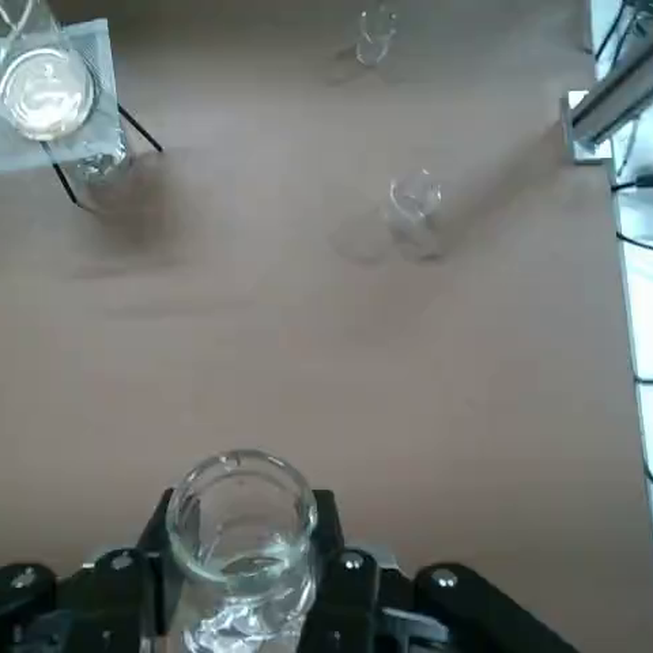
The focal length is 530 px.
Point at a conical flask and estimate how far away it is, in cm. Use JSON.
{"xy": [241, 538], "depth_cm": 13.5}
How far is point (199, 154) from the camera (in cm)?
58.8
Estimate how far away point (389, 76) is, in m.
0.59
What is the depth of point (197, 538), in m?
0.14
